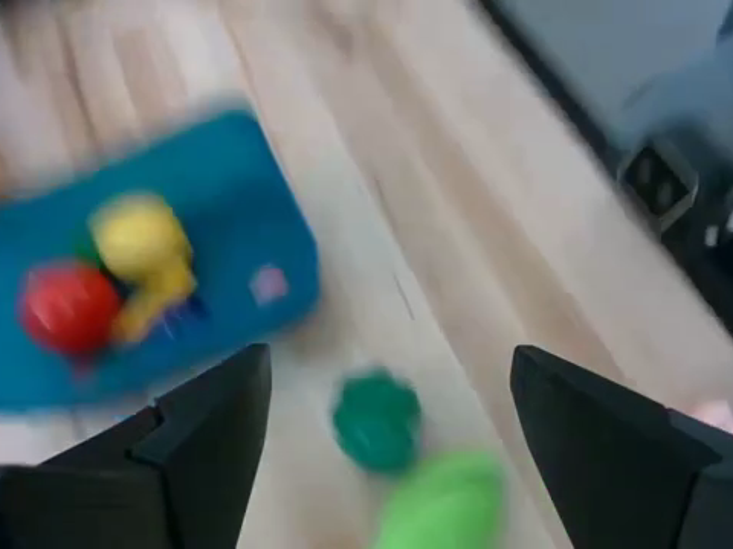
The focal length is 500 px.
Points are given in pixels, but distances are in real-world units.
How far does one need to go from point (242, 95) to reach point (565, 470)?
1.268 ft

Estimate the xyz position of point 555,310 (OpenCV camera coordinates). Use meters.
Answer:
(0.118, 0.023, 0.315)

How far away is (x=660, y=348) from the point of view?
302 mm

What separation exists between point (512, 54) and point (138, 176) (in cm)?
30.2

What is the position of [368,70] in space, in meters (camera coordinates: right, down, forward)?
(0.001, -0.166, 0.404)

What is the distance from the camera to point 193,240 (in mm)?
345

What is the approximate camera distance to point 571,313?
0.31 meters

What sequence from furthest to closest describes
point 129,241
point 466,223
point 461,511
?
point 466,223 → point 129,241 → point 461,511

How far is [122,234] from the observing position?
0.30 meters

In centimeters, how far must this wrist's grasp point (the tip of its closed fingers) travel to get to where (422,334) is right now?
20.5

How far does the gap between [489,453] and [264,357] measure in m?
0.22

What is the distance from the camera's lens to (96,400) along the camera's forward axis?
280 mm

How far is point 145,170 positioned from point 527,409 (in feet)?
0.94

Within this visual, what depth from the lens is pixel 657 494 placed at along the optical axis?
0.213 ft

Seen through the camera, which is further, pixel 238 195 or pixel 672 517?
pixel 238 195

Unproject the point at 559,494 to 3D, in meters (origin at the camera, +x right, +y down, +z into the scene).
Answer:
(0.034, 0.039, 0.088)

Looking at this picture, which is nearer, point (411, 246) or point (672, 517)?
point (672, 517)

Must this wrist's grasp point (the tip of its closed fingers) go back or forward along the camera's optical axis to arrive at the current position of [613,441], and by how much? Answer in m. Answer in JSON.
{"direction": "back", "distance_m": 0.036}

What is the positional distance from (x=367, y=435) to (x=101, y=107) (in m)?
0.35

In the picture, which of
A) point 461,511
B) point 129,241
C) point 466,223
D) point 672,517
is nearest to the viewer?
point 672,517

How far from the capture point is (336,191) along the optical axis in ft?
1.18

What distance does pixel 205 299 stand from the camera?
1.073ft

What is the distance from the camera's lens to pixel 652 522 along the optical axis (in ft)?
0.22

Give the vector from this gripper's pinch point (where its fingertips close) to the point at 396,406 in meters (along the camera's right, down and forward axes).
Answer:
(0.010, 0.050, 0.153)

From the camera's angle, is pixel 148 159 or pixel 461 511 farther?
pixel 148 159

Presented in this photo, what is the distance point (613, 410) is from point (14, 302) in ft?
1.12

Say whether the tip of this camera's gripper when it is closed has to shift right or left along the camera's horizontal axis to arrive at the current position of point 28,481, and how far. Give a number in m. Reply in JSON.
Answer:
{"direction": "left", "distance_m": 0.032}
